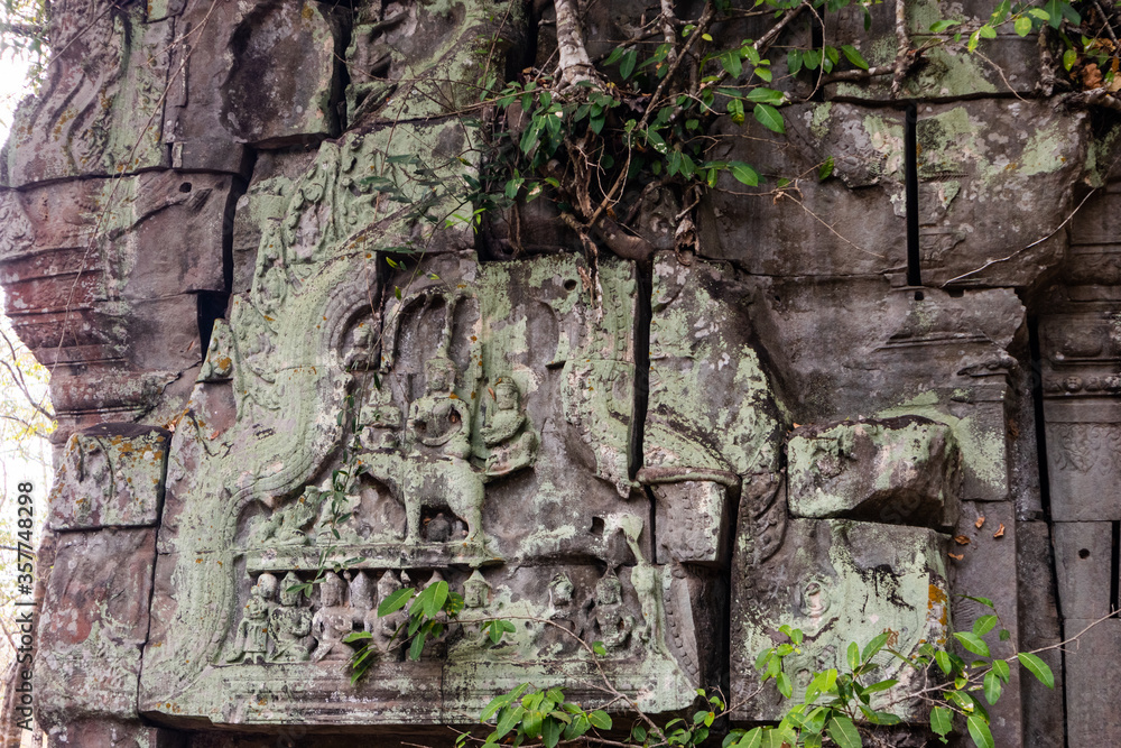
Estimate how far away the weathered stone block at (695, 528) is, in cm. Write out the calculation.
Edge pixels: (690, 480), (690, 562)
Physical span ≈ 27.2 cm
Span in pixels = 562 − 480 = 82 px
Focal length ≈ 1110 px
Depth = focal length × physical span / span in pixels = 1110 × 27.2 / 82 = 368.2 cm
